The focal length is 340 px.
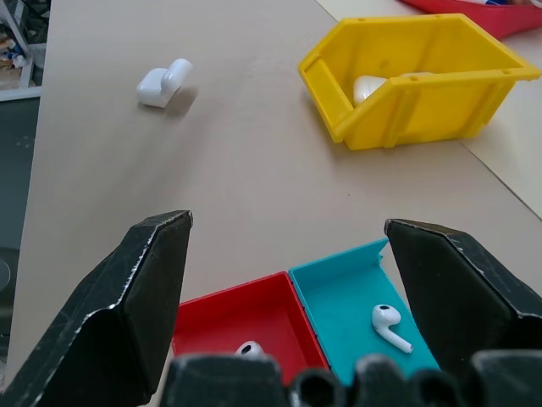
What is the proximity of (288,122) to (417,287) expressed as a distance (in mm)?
275

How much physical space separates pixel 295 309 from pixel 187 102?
0.26 meters

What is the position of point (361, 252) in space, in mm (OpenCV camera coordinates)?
(60, 30, 209)

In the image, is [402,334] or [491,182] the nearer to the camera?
[402,334]

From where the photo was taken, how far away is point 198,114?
1.126 ft

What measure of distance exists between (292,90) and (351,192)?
15.6 centimetres

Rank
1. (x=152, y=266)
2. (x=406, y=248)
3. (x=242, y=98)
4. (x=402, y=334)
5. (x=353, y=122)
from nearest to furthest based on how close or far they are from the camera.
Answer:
1. (x=152, y=266)
2. (x=406, y=248)
3. (x=402, y=334)
4. (x=353, y=122)
5. (x=242, y=98)

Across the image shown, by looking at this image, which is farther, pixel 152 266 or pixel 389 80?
pixel 389 80

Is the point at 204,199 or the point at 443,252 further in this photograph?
the point at 204,199

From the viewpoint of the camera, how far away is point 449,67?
1.203 ft

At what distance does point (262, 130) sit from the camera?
1.089 feet

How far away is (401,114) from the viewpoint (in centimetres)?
27.7

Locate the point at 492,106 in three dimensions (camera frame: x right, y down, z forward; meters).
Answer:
(0.205, -0.088, 0.298)

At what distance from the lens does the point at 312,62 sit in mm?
336

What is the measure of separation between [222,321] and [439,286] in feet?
0.48

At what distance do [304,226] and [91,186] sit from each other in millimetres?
178

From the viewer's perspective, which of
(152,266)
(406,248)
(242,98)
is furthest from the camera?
(242,98)

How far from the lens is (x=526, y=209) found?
28.7 centimetres

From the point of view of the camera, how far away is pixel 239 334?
0.20m

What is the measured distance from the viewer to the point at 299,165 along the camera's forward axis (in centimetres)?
30.1

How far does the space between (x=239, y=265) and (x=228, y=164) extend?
10.3 centimetres

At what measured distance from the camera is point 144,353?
0.210 ft

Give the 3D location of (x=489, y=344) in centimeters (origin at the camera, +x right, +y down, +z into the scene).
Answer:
(4.2, 2.6, 6.2)
